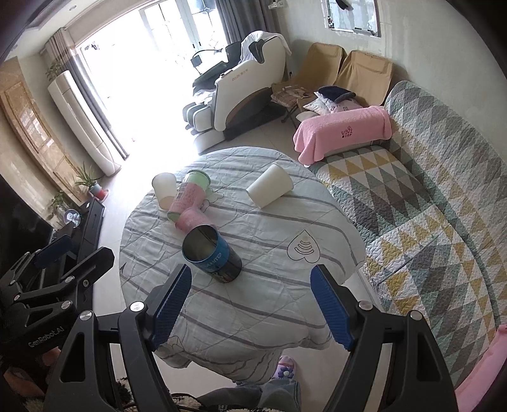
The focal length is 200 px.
Is the width of the white paper cup near (x=273, y=183) larger than 82 mm? Return JSON.
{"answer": false}
If the robot picked up the white paper cup near (x=273, y=183), which horizontal direction would it need to carry it to reach the pink cup near (x=192, y=218)? Return JSON.
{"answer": "left"}
right or left: where does the pink towel near (x=319, y=135) have to go to get to the pink cup near (x=192, y=218)? Return JSON.
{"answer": "left"}
